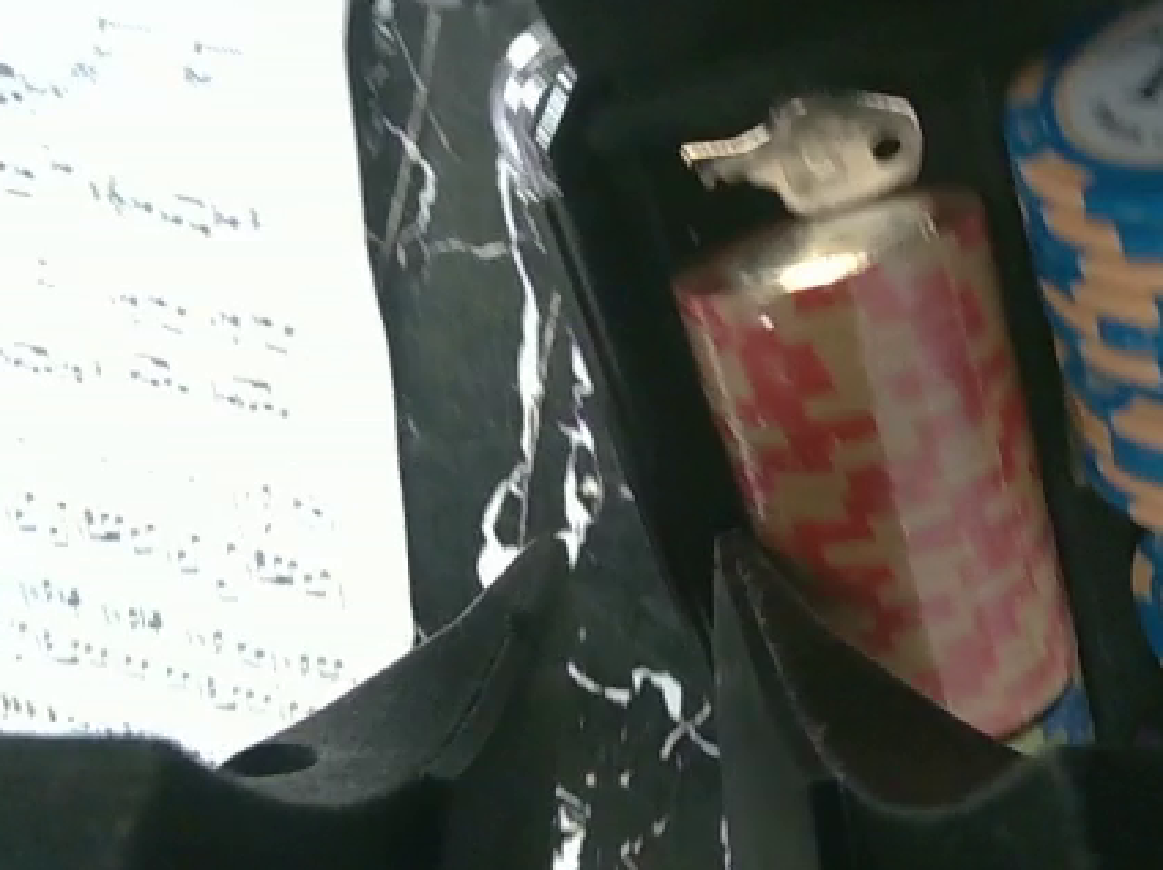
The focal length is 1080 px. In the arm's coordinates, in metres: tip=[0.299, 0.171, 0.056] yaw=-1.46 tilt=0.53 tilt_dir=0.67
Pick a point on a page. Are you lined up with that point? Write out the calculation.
Page: pixel (86, 463)
Spot straight below the gripper: (657, 538)
Offset right in the picture ≈ -0.142 m
Offset up in the picture ≈ -0.024 m (measured parallel to the ground, though from here the point appears above the landing spot)
Picture right, in the arm's axes = (cos(yaw), sin(yaw)) = (cos(-1.46), sin(-1.46)) = (0.111, -0.994)
Picture up, in the arm's axes = (-sin(yaw), cos(yaw)) = (0.994, 0.111)
Move = offset right × picture right + offset up × picture up = -0.142 × (0.111, -0.994) + (-0.024) × (0.994, 0.111) = (-0.040, 0.138) m
New position = tip + move = (0.299, 0.171) + (-0.040, 0.138) = (0.259, 0.309) m
Length of the move = √((-0.040)² + 0.138²) = 0.144 m
Lined up (within 0.02 m)? 0.144 ≥ 0.02, so no
